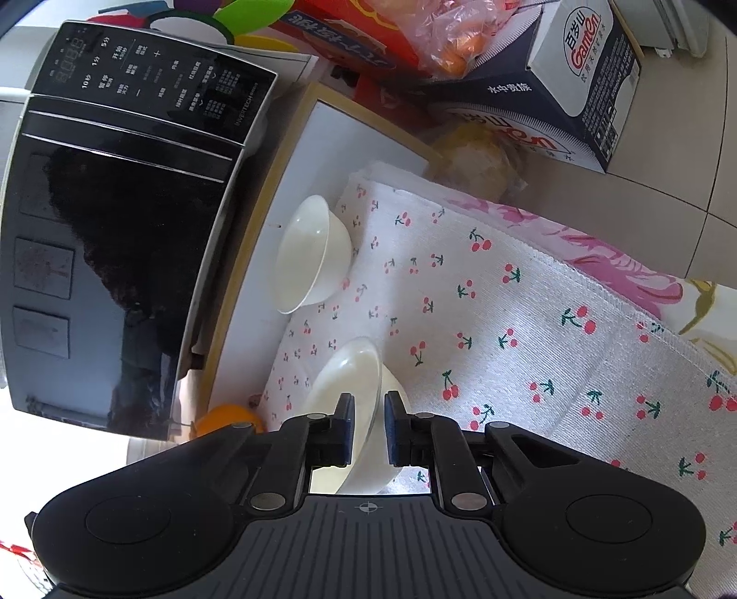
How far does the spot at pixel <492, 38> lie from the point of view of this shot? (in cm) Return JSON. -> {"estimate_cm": 28.7}
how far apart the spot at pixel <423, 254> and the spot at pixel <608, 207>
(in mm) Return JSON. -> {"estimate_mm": 366}
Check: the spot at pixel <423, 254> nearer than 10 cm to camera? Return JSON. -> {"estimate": false}
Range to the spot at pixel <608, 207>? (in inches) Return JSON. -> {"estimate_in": 15.4}
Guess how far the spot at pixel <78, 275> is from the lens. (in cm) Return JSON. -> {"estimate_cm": 24.4}
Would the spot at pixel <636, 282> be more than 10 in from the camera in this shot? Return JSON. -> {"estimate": false}
